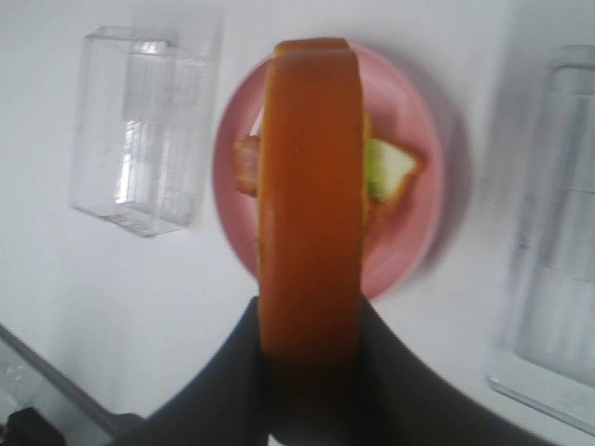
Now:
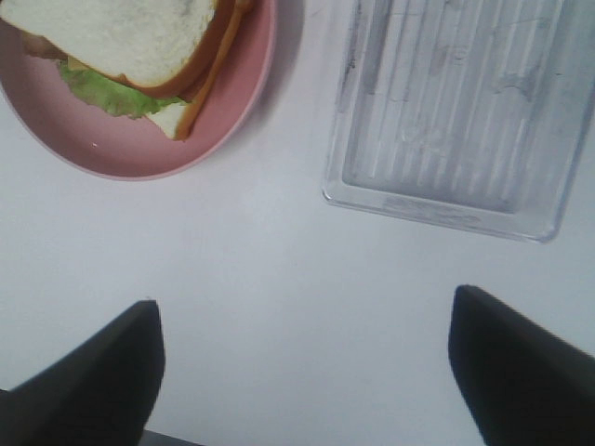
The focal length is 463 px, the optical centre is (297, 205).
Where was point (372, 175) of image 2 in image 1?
[549, 351]
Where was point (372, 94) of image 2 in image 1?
[549, 267]
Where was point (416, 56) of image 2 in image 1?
out of view
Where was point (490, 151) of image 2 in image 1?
out of view
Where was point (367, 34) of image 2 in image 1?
[546, 208]
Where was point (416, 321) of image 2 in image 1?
out of view
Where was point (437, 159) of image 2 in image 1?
out of view
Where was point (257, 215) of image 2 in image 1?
hidden
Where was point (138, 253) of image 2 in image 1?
hidden
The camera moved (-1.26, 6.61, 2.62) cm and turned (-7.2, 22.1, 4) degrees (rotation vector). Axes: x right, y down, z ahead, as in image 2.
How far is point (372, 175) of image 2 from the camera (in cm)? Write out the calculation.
Match in image 1: (549, 351)
Lens distortion: small
Corrected for the turn = (549, 351) rotated by (7.2, -22.1, -4) degrees = (352, 266)
Disparity in y = 266 − 175 = 91 px
Pixels from centre = 266 − 205 = 61 px
Depth = (focal length × move down − pixels from centre × move ahead) ÷ disparity = (463 × 6.61 − 61 × 2.62) ÷ 91 = (3060.43 − 159.82) ÷ 91 = 2900.61 ÷ 91 = 31.9 cm
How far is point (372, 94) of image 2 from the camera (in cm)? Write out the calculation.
Match in image 1: (549, 267)
Lens distortion: small
Corrected for the turn = (549, 267) rotated by (7.2, -22.1, -4) degrees = (350, 194)
Disparity in y = 194 − 94 = 100 px
Pixels from centre = 194 − 205 = -11 px
Depth = (focal length × move down − pixels from centre × move ahead) ÷ disparity = (463 × 6.61 − (-11) × 2.62) ÷ 100 = (3060.43 − (-28.82)) ÷ 100 = 3089.25 ÷ 100 = 30.9 cm
